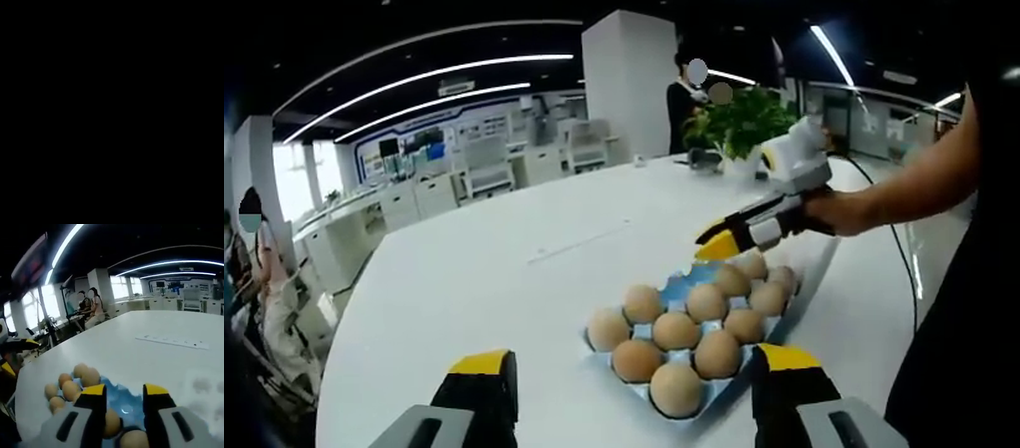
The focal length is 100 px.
the blue egg tray at (119, 397) depth: 14.5 cm
farther from lens, the spot at pixel (188, 367) or the spot at pixel (169, 265): The spot at pixel (169, 265)
distance between the blue egg tray at (119, 397) and the spot at pixel (153, 356): 16.6 cm
which nearer the spot at pixel (48, 307) vs the spot at pixel (136, 367): The spot at pixel (136, 367)
more distant: the spot at pixel (67, 267) or the spot at pixel (87, 376): The spot at pixel (67, 267)
the spot at pixel (153, 356) distance from viewpoint: 26.0 cm
